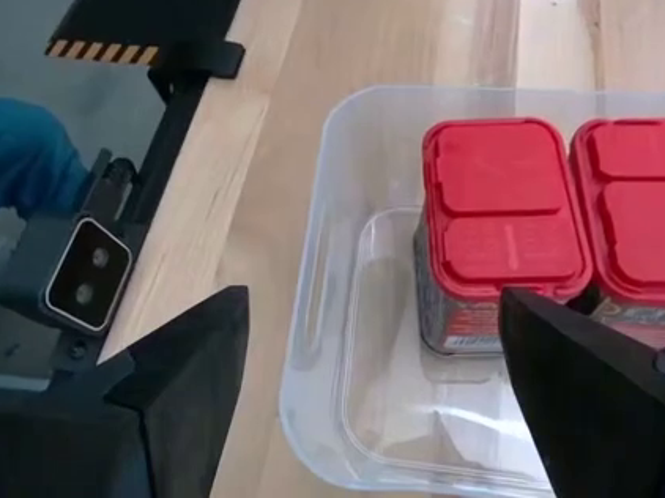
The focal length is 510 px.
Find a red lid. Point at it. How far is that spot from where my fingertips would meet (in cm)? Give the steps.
Where the fingertips would meet: pixel (377, 305), depth ≈ 10.9 cm
Red lid: pixel (506, 238), depth ≈ 15.5 cm
Forward = object depth - fingertip depth = 15.5 - 10.9 = 4.6 cm
Right of the fingertips ≈ 4.4 cm
Down from the fingertips ≈ -1.2 cm
Distance = sqrt(forward^2 + right^2 + down^2) = sqrt(4.6^2 + 4.4^2 + (-1.2)^2) = 6.5 cm
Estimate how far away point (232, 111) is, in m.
0.307
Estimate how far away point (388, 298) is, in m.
0.242
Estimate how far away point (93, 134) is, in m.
1.427
